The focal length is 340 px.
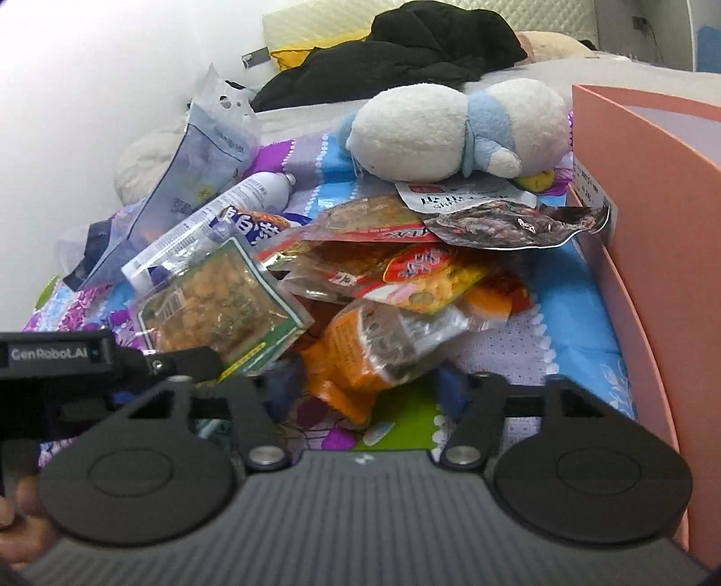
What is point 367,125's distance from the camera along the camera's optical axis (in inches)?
11.92

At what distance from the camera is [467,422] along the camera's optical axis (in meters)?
0.068

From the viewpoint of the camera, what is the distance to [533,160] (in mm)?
266

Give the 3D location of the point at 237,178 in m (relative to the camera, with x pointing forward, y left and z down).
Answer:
(0.373, 0.155, -0.122)

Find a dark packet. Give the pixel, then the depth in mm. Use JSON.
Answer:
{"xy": [504, 221], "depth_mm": 193}

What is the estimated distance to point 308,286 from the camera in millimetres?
206

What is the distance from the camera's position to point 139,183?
575mm

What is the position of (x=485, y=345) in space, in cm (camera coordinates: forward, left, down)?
(17.8, -6.7, 3.7)

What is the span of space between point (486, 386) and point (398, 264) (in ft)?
0.365

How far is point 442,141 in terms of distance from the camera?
279 mm

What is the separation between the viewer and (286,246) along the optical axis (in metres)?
0.231

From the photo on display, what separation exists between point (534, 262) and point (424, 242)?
0.085 metres

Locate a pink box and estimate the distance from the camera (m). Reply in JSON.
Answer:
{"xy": [653, 252], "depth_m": 0.113}

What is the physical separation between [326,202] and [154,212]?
0.188 metres

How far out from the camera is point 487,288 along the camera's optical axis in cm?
18.9

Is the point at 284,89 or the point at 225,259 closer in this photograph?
the point at 225,259

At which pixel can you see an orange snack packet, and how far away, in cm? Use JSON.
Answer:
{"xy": [365, 347], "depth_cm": 14.6}

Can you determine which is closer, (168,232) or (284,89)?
(168,232)

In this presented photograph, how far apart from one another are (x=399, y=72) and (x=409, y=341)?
0.582m
